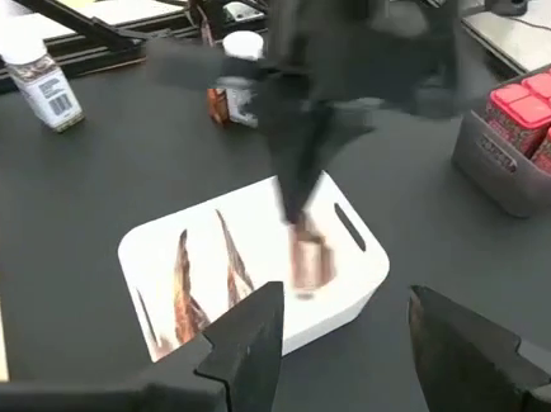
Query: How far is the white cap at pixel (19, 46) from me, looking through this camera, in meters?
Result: 0.44 m
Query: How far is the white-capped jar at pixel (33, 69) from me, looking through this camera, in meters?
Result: 0.45 m
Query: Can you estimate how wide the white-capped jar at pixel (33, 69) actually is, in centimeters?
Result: 5 cm
